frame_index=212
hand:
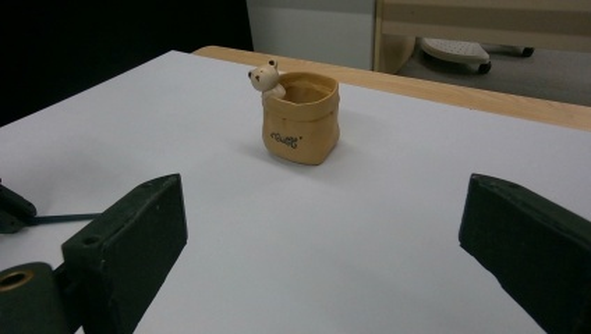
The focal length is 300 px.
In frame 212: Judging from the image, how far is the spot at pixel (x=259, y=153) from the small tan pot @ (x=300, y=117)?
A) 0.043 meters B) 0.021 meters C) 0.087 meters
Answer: C) 0.087 meters
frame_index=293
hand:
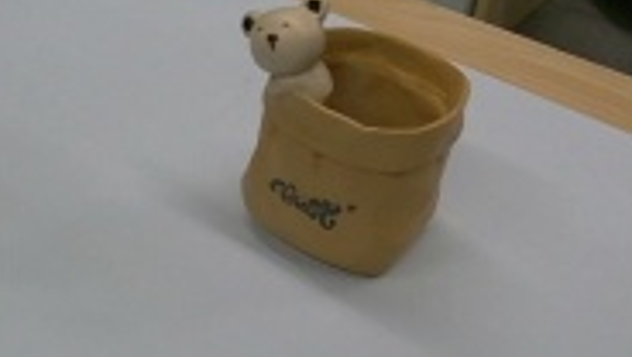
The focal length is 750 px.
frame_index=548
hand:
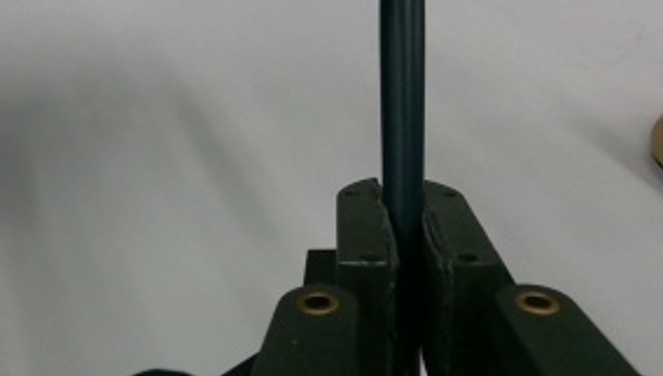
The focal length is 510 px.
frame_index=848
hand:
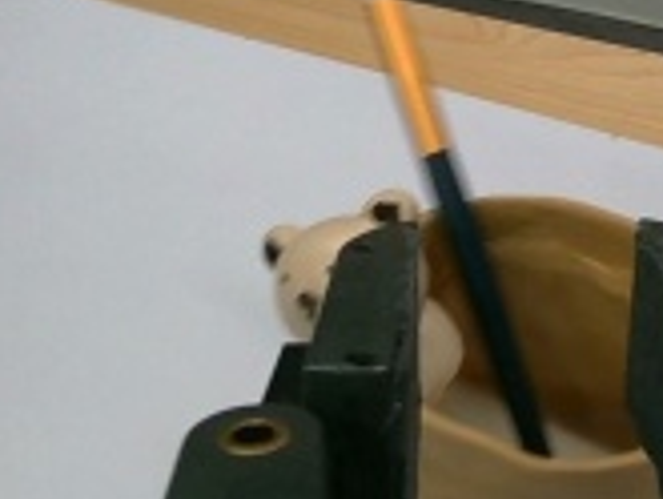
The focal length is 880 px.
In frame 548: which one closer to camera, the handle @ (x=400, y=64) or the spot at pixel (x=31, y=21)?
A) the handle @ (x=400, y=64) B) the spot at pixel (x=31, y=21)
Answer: A) the handle @ (x=400, y=64)
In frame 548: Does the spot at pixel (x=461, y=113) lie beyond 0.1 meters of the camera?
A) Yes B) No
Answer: A) Yes
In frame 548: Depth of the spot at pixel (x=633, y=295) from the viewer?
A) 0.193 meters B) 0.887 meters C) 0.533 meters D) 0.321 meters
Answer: A) 0.193 meters
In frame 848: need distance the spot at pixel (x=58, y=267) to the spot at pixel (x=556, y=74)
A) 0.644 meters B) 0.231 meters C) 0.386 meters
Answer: B) 0.231 meters
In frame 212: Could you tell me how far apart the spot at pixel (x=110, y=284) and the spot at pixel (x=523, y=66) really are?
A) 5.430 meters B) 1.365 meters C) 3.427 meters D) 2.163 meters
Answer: D) 2.163 meters
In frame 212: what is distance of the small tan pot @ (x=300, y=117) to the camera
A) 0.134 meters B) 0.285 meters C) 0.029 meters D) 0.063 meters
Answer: B) 0.285 meters
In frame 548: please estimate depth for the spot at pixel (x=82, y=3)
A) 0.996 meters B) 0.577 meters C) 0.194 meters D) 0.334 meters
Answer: D) 0.334 meters
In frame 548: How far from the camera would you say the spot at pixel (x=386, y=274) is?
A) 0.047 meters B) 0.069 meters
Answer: B) 0.069 meters
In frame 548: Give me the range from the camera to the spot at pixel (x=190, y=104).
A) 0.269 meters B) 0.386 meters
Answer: A) 0.269 meters
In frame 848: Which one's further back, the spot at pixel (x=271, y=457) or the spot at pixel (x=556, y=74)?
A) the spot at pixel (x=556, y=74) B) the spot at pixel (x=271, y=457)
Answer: A) the spot at pixel (x=556, y=74)
